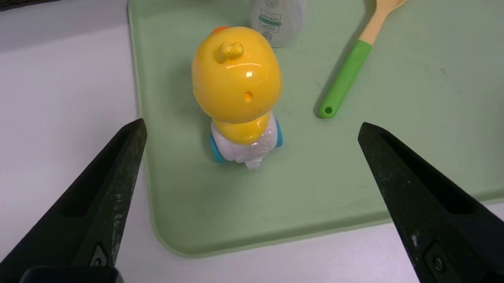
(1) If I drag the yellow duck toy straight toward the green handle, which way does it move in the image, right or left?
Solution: right
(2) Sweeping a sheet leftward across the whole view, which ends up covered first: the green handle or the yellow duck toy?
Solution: the green handle
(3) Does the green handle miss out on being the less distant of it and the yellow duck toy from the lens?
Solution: yes
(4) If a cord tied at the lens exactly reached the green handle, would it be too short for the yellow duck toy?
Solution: no
